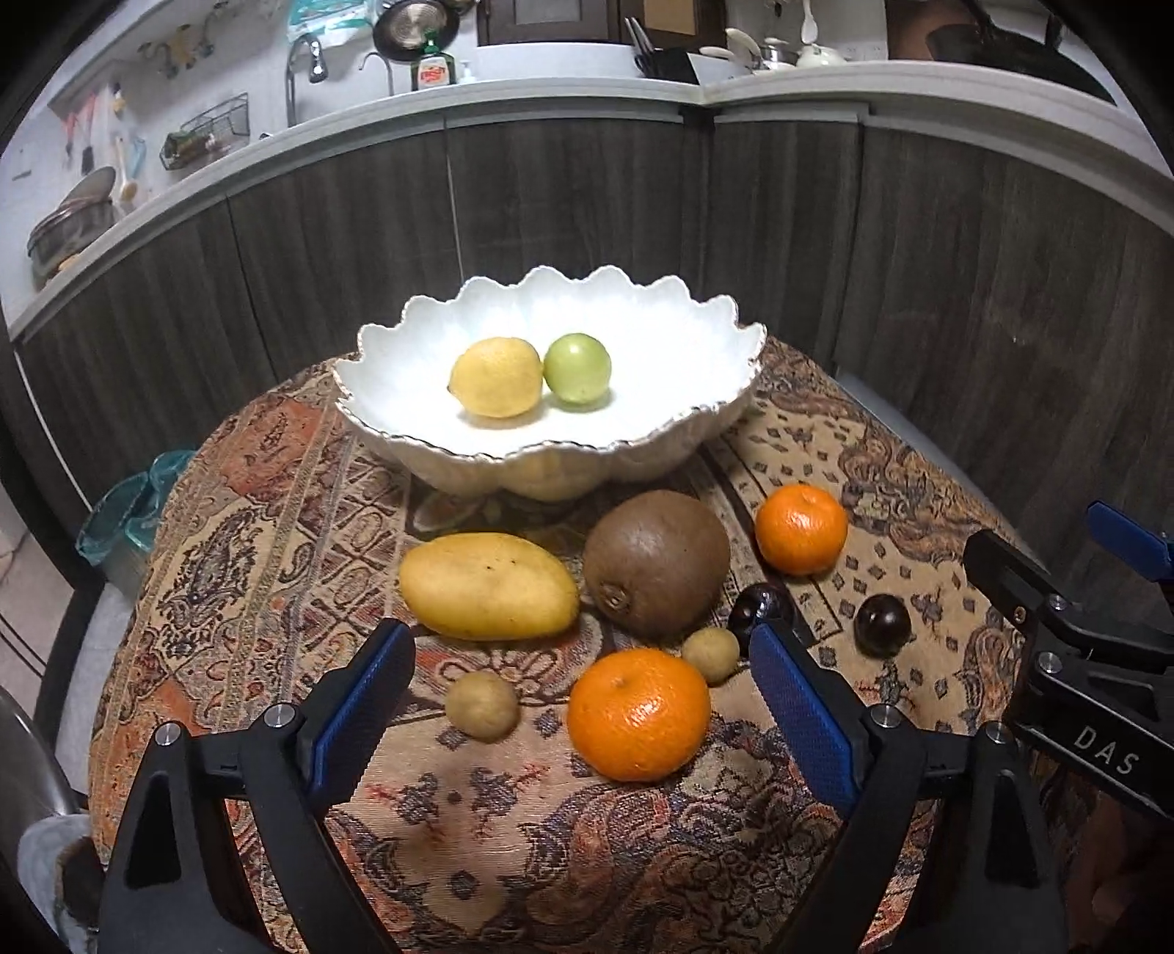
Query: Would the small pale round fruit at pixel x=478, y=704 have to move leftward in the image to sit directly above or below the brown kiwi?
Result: no
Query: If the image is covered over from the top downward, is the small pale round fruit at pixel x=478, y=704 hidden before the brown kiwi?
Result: no
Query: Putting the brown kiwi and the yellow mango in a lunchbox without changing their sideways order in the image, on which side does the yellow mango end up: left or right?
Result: left
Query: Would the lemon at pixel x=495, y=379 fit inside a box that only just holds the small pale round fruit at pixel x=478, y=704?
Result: no
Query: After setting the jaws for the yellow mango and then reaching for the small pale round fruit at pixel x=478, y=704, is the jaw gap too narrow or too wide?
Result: too wide
